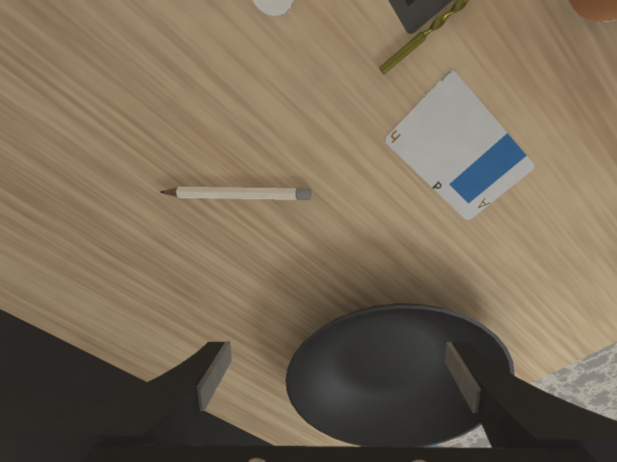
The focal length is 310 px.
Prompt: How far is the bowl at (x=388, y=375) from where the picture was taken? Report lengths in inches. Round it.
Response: 12 inches

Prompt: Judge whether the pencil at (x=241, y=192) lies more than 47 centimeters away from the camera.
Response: No

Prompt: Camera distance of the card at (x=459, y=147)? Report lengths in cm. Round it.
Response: 19 centimeters

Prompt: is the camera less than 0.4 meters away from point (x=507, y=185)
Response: Yes

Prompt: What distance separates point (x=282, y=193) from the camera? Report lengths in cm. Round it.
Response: 21 centimeters

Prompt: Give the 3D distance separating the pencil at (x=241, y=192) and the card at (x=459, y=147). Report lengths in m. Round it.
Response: 0.14 meters

